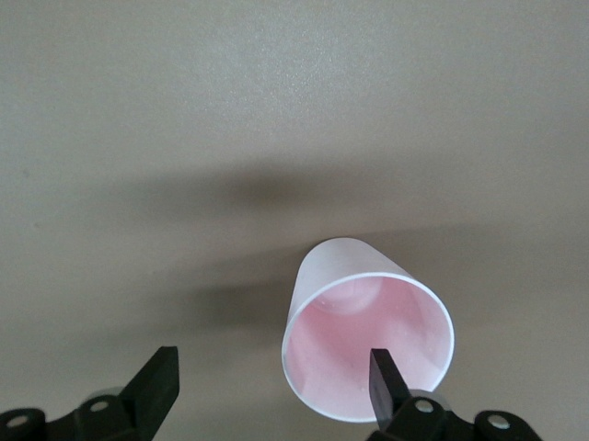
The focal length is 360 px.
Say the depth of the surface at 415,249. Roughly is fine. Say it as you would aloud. Twenty-three centimetres
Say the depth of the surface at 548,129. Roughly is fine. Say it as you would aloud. Twenty-one centimetres
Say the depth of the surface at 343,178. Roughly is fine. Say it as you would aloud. Twenty-two centimetres
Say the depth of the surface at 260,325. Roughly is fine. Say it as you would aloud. Twenty-four centimetres
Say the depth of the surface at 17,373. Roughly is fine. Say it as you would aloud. Twenty-four centimetres
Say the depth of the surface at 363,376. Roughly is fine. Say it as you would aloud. Nineteen centimetres
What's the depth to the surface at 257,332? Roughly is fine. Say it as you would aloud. Twenty-four centimetres
